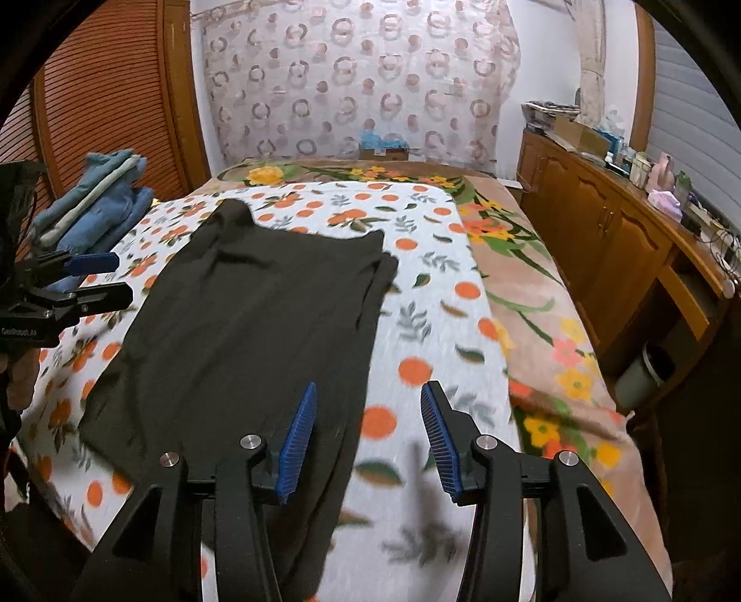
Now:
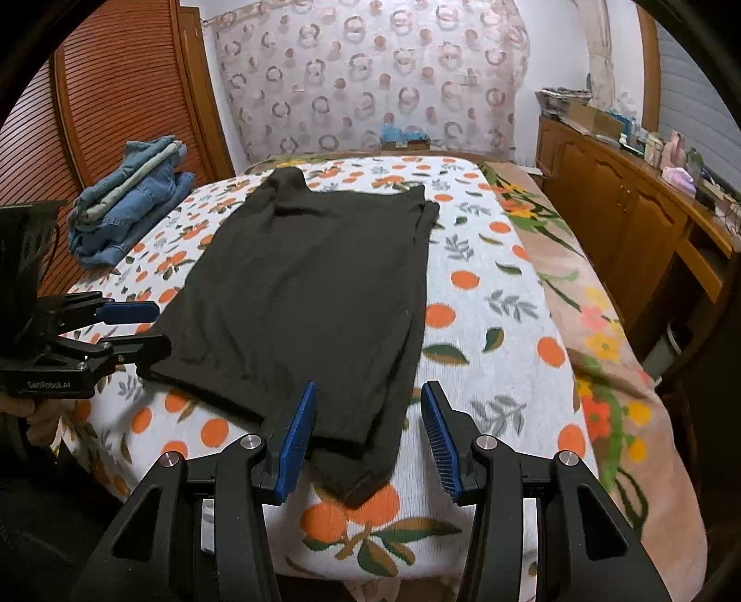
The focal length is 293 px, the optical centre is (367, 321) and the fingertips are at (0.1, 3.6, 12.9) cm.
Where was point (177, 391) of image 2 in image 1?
[118, 473]
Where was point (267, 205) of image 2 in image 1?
[210, 247]
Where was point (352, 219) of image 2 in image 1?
[298, 278]
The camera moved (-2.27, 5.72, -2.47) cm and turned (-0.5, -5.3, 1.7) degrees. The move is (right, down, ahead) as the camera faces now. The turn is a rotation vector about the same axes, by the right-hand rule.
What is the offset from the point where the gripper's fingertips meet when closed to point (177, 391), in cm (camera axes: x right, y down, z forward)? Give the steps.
In image 1: (118, 473)
Lens distortion: too large to triangulate
Depth by eye ≈ 16.0 cm
Right of the camera ≈ -12.6 cm
Down from the camera ≈ 4.6 cm
Offset = (right, down, depth) - fingertips = (-12.6, 4.6, 16.0) - (0.1, 3.6, 12.9) = (-12.7, 1.0, 3.1) cm
Between the fingers? no
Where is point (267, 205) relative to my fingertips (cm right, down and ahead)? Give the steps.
In image 1: (210, 247)
Lens distortion: too large to triangulate
Depth by eye ≈ 28.6 cm
Right of the camera ≈ -10.8 cm
Down from the camera ≈ -12.6 cm
Offset = (right, down, depth) - fingertips = (-10.8, -12.6, 28.6) - (0.1, 3.6, 12.9) = (-10.9, -16.2, 15.7) cm
Between the fingers? no
